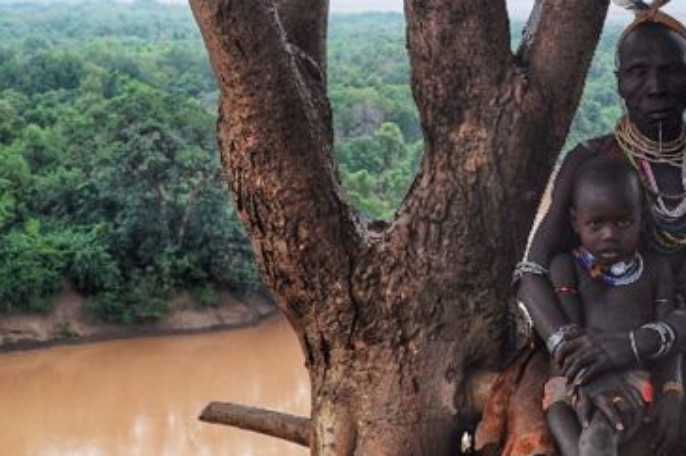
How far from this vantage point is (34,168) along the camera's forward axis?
929 inches

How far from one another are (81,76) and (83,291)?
13351mm

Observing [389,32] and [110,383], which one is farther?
[389,32]

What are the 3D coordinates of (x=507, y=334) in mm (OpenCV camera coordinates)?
(560, 363, 4122)

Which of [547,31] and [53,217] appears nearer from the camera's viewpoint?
[547,31]

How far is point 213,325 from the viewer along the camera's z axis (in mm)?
21687

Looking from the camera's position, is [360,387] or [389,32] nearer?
[360,387]

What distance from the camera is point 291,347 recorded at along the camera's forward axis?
2092 cm

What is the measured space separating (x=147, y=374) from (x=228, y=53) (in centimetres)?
1626

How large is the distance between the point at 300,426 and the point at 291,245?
82 cm

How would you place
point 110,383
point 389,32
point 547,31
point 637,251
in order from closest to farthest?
point 637,251, point 547,31, point 110,383, point 389,32

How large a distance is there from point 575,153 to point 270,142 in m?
1.03

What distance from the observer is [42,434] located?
17.3 metres

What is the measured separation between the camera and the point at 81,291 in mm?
21522

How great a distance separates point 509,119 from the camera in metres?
4.02

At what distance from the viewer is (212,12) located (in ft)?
12.5

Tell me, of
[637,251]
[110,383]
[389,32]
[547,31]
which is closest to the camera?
[637,251]

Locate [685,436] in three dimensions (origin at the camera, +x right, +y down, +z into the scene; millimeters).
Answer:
(993, 609, 3478)

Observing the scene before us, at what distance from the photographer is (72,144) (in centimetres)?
2304

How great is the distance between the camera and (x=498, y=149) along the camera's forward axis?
403cm

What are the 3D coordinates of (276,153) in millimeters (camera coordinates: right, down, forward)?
(-213, -242, 3997)

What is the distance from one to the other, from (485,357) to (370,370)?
15.3 inches

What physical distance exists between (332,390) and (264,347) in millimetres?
16720
